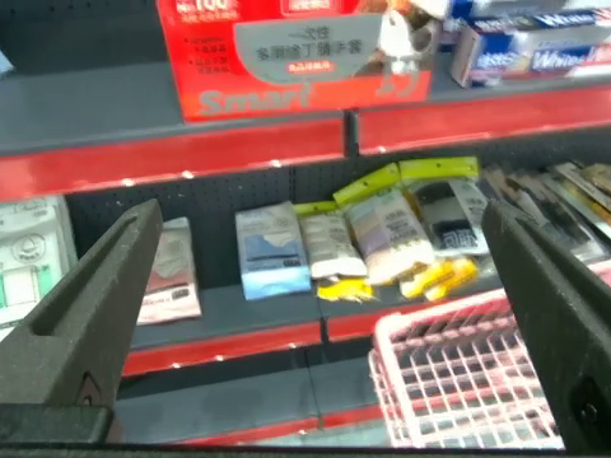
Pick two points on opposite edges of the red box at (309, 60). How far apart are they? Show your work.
True size ≈ 22.5 cm
Endpoints: (171, 60), (433, 60)
Apparent size = 433 - 171 = 262 px
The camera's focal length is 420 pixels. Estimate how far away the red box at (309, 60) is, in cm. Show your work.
Distance from the camera = focal length · true size / apparent size = 420 · 22.5 / 262 = 36.1 cm
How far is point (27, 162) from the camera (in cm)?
36.8
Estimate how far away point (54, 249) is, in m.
0.695
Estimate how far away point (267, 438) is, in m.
1.003
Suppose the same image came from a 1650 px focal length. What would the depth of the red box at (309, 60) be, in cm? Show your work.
Distance from the camera = focal length · true size / apparent size = 1650 · 22.5 / 262 = 141.7 cm
